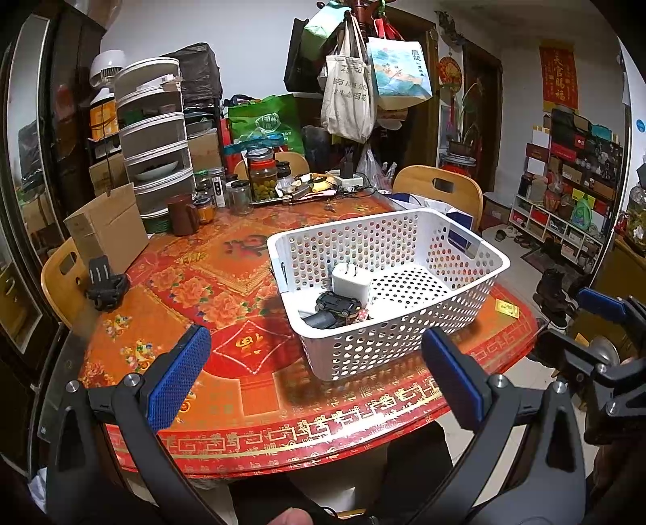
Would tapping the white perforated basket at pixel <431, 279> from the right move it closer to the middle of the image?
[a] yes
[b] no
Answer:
a
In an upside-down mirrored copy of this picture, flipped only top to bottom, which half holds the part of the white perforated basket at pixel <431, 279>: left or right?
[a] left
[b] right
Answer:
b
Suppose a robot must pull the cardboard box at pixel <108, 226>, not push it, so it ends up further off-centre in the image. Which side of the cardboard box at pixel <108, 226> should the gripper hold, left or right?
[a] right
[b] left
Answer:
b
